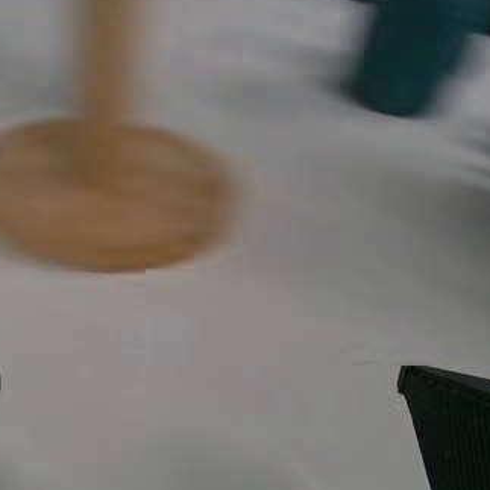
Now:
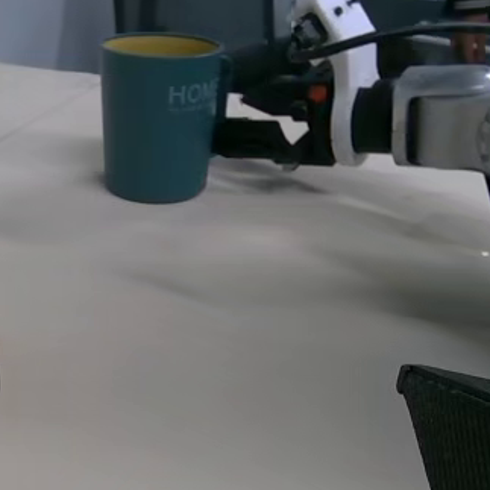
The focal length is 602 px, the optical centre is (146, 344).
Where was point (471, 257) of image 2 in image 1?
out of view
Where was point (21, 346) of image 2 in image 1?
[259, 204]
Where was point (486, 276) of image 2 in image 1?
out of view
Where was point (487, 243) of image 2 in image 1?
out of view
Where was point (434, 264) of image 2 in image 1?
out of view
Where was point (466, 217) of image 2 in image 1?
out of view
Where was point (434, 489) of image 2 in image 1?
on the gripper
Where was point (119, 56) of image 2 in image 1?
out of view
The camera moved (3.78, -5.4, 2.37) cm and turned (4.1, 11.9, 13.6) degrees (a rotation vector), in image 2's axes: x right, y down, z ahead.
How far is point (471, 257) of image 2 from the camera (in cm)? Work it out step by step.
In image 1: out of view, so can't triangulate
Depth ≈ 38.0 cm
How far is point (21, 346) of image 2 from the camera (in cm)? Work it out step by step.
In image 1: (259, 204)
Lens distortion: small
With the camera's turn undone = (259, 204) rotated by (-4.1, -11.9, -13.6) degrees = (103, 242)
Disparity in y = 242 - 346 = -104 px
Pixels from centre = 242 - 344 = -102 px
Depth = (focal length × move down - pixels from centre × move ahead) / disparity = (602 × (-5.4) - (-102) × 2.37) / (-104) = (-3250.8 - (-241.74)) / (-104) = -3009.06 / (-104) = 28.9 cm
